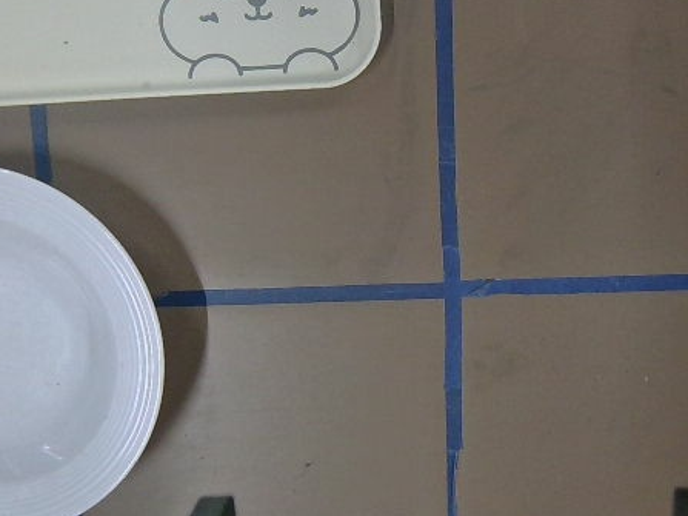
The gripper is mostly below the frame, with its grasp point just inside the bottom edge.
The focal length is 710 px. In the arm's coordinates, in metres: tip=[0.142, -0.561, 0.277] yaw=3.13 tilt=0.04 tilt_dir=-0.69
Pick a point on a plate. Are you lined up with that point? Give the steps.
Plate: at (33, 364)
Spot straight below the gripper: (432, 313)
Offset right in the picture ~ -0.247 m
Offset up in the picture ~ -0.027 m
Picture right, in the arm's axes = (cos(yaw), sin(yaw)) = (cos(3.13), sin(3.13)) = (-1.000, 0.012)
Picture up, in the arm's axes = (-sin(yaw), cos(yaw)) = (-0.012, -1.000)
Move = offset right * picture right + offset up * picture up = -0.247 * (-1.000, 0.012) + (-0.027) * (-0.012, -1.000) = (0.247, 0.024) m
New position = tip + move = (0.142, -0.561) + (0.247, 0.024) = (0.389, -0.537) m
Distance to move = sqrt(0.247**2 + 0.024**2) = 0.248 m
Lined up (within 0.02 m)? 0.248 >= 0.02, so no
